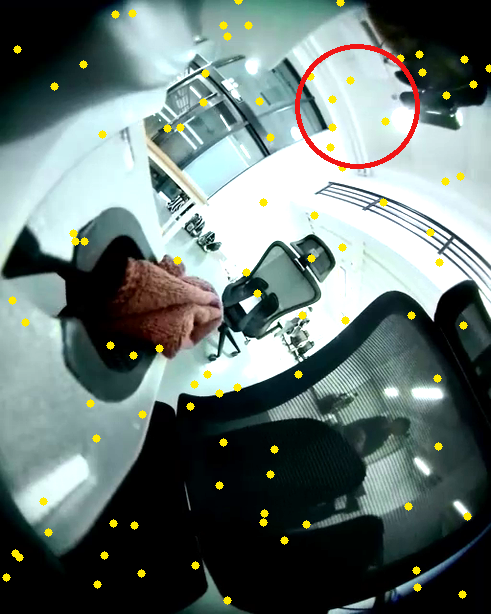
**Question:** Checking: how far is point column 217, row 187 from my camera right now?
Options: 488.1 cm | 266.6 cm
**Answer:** 266.6 cm

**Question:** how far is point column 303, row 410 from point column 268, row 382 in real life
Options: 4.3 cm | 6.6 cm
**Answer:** 6.6 cm

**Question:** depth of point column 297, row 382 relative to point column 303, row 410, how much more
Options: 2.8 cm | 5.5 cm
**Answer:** 2.8 cm

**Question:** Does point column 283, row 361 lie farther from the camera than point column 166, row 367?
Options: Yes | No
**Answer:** Yes

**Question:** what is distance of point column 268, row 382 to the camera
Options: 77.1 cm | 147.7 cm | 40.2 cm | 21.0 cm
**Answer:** 21.0 cm

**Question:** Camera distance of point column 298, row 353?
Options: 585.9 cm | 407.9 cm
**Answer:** 585.9 cm

